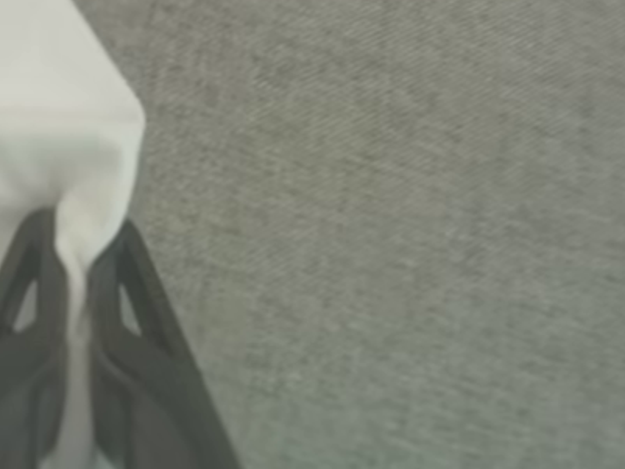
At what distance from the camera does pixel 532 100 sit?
158 millimetres

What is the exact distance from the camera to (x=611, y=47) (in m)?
0.17

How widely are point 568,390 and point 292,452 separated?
0.161 feet

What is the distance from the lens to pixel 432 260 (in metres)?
0.14

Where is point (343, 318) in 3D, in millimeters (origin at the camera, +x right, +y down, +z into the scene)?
(4, 13, 132)

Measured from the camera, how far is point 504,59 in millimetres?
158

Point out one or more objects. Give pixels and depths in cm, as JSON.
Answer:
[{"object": "garment", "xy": [94, 148], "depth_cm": 11.1}]

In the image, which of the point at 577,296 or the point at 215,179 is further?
the point at 577,296

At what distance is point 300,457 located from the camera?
0.12 meters

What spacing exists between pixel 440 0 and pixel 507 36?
0.01 metres

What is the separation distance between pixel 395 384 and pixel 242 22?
64mm

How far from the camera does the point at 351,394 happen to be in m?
0.13

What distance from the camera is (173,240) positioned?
12.2cm

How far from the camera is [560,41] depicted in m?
0.17

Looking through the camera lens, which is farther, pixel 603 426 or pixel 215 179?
pixel 603 426

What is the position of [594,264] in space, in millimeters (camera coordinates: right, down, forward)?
(46, 4, 155)

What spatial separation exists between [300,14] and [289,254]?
44 millimetres
